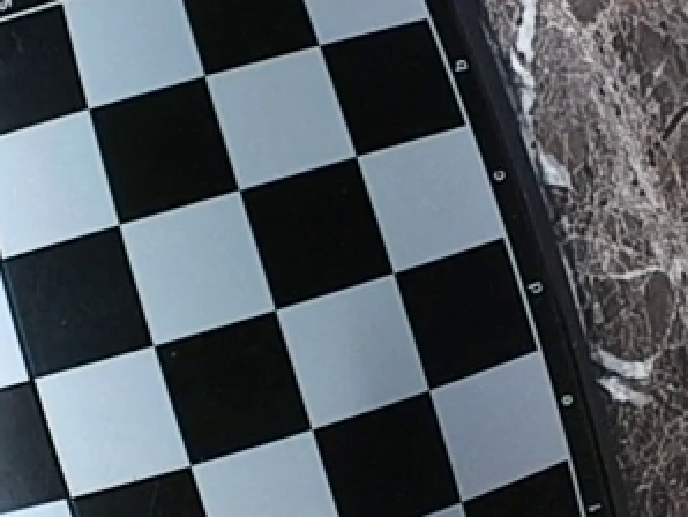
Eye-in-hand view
Determine the distance from pixel column 70, row 45 to pixel column 615, row 8. (in inches) Use a full sentence. The Euclidean distance from pixel column 70, row 45 to pixel column 615, row 8 measures 6.7 inches.
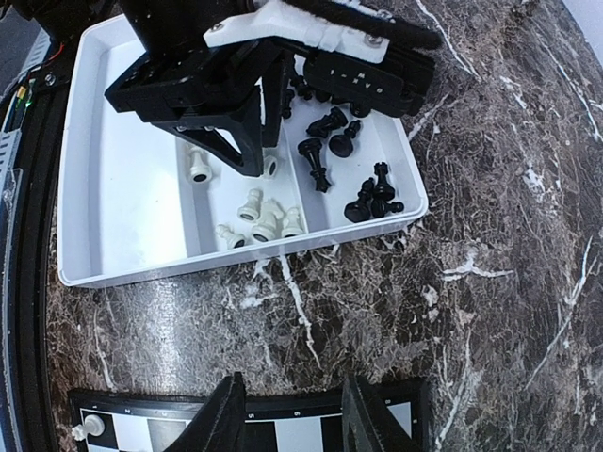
Determine the distance from pixel column 119, row 347 to pixel column 416, row 40. (in inches) Use a full sentence. The Euclidean distance from pixel column 119, row 347 to pixel column 416, row 40 measures 11.1 inches.
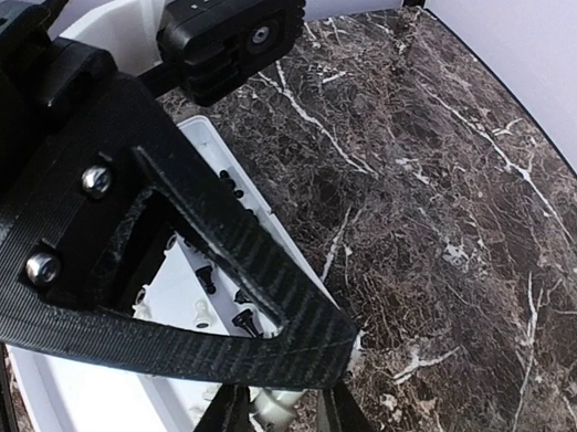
Determine the distance from pixel column 510, row 97 to pixel column 163, row 4. (in inches) Use a full sentence. The Euclidean distance from pixel column 510, row 97 to pixel column 163, row 4 measures 20.9 inches.
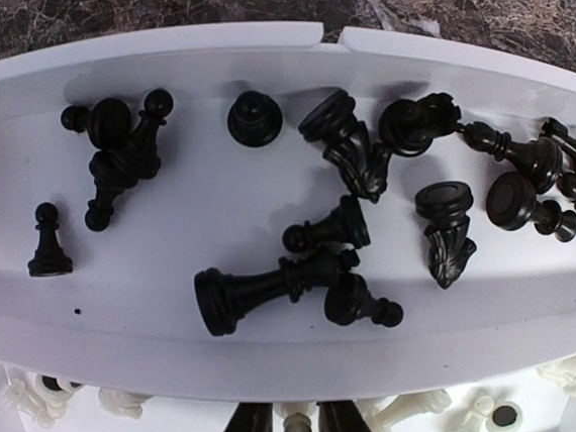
Determine the distance from pixel column 525, row 181 to pixel column 62, row 333. (in inches) Use a full sentence. The Euclidean distance from pixel column 525, row 181 to pixel column 62, row 333 measures 6.4 inches.
